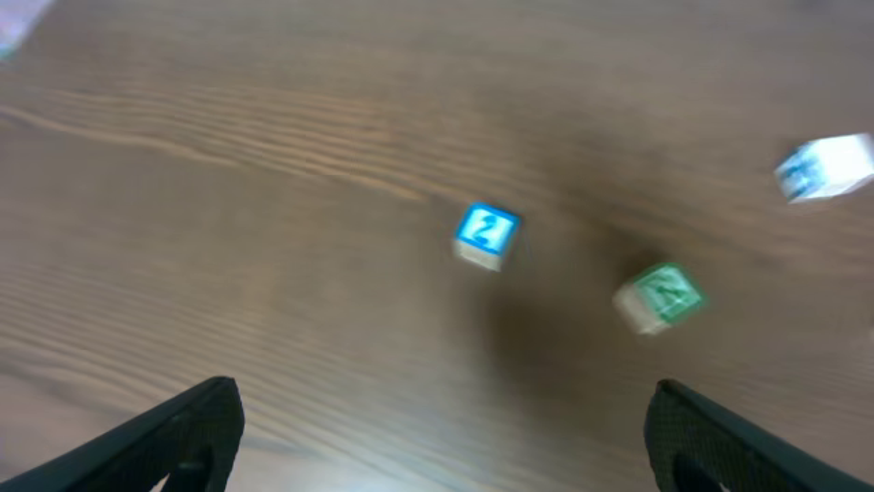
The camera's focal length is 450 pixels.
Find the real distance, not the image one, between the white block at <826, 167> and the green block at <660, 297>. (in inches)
Roughly 5.6 in in a straight line.
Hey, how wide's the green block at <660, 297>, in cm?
Best guess: 4.5 cm.
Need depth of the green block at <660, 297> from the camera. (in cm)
About 25.4 cm from the camera.
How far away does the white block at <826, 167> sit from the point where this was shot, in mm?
I'd say 275 mm.
